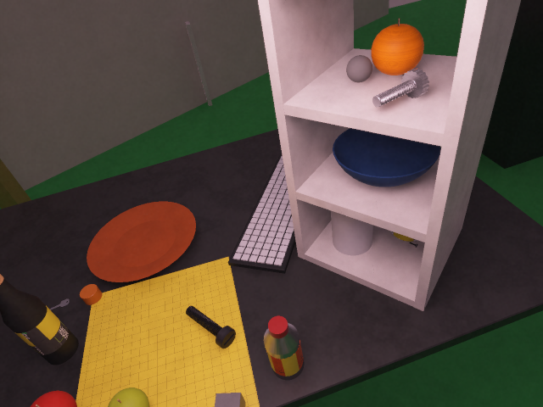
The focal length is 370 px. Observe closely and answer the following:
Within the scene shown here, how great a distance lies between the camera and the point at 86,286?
80.6 centimetres

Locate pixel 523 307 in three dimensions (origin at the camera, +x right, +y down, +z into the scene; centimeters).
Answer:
(44.0, 18.2, 64.8)

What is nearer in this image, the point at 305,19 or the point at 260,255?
the point at 305,19

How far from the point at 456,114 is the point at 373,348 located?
16.13 inches

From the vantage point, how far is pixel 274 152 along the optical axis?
1.142 meters

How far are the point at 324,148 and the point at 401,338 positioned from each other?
14.59 inches

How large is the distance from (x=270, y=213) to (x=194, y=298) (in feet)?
0.888

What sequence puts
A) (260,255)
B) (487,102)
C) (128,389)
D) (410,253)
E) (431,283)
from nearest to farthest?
1. (487,102)
2. (128,389)
3. (431,283)
4. (410,253)
5. (260,255)

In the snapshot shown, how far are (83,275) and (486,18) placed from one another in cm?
89.3

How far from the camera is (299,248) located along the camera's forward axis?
0.790 meters

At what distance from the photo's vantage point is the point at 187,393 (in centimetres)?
62.3

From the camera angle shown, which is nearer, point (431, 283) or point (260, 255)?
point (431, 283)

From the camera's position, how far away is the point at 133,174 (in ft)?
3.833

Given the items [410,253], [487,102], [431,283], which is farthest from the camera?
[410,253]

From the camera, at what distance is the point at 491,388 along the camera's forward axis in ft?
4.459

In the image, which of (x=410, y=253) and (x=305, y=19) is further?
(x=410, y=253)

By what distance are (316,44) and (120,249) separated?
25.90 inches

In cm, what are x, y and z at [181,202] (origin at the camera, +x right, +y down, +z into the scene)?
(-24.7, -0.4, 102.2)

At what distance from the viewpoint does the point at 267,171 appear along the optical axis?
3.509ft

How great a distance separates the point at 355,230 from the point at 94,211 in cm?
74.2

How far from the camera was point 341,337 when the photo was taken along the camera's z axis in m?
0.656

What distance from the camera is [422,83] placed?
0.494 m

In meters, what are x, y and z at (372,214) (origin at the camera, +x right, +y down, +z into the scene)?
(0.166, 0.017, 0.606)
